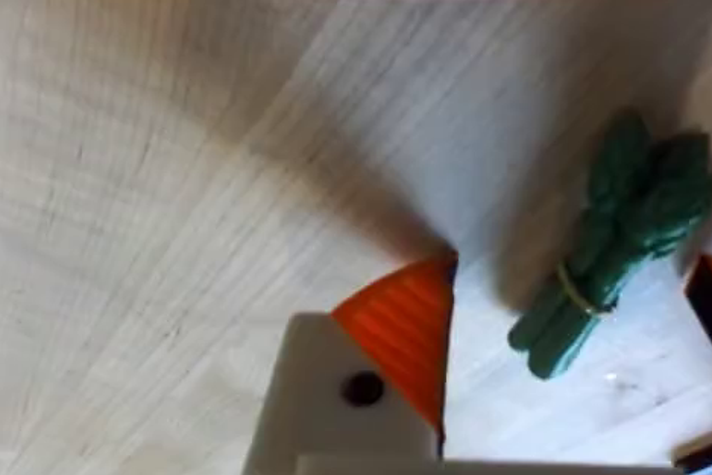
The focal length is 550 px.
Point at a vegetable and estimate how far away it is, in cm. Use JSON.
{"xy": [614, 242], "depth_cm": 14.7}
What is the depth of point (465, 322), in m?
0.199
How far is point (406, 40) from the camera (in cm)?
12.9
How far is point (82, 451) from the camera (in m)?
0.253
